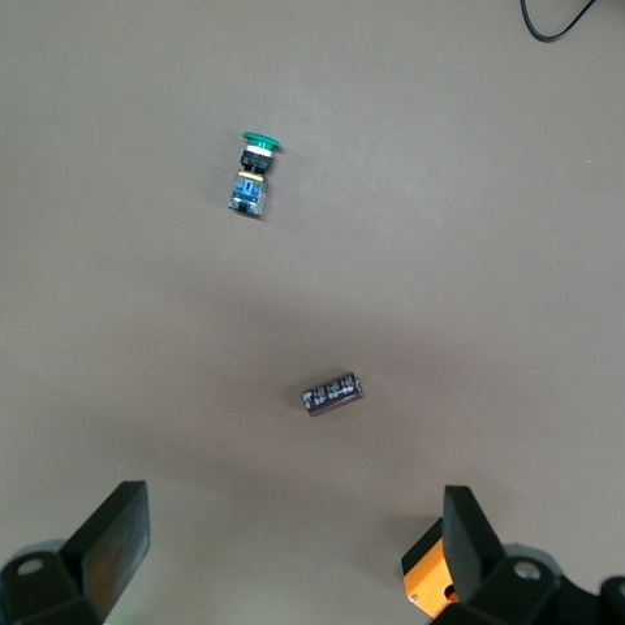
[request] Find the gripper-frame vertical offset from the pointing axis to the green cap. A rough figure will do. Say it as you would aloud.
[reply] nineteen centimetres up
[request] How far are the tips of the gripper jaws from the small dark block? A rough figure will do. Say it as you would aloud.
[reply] thirty-nine centimetres
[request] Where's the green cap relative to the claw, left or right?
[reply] left
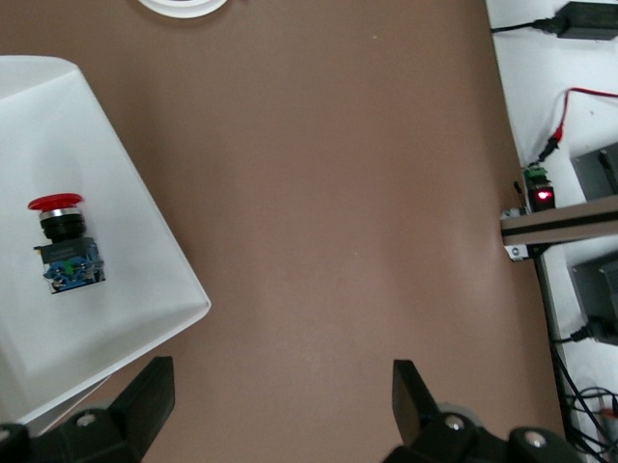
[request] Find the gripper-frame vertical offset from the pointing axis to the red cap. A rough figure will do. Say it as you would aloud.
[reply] seven centimetres up
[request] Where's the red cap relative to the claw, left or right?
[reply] left
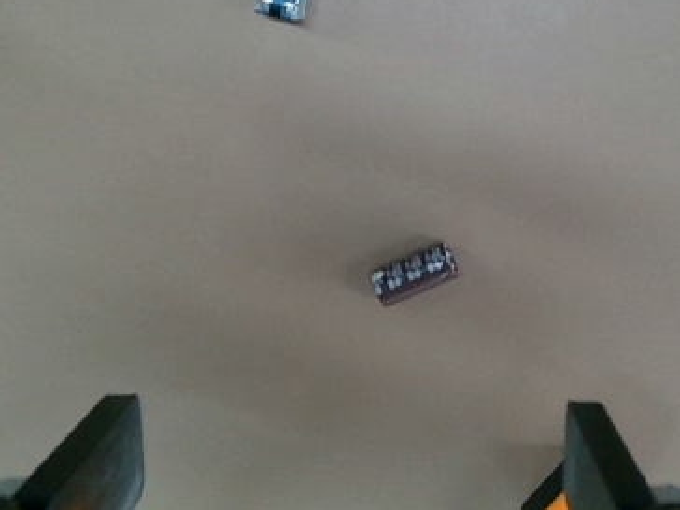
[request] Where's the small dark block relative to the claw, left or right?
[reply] right
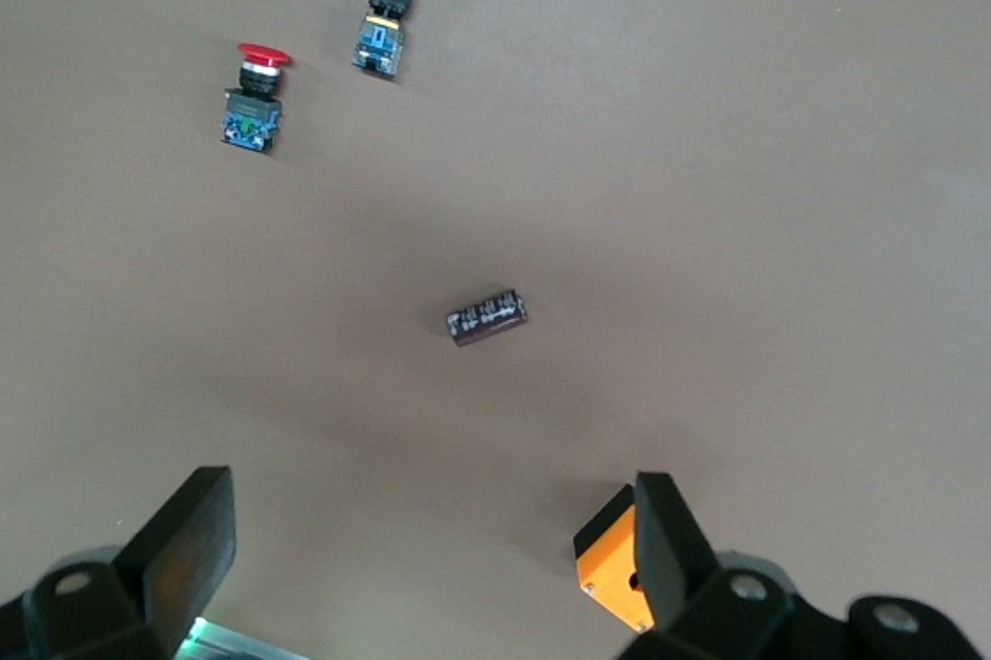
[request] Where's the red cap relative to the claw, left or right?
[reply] left
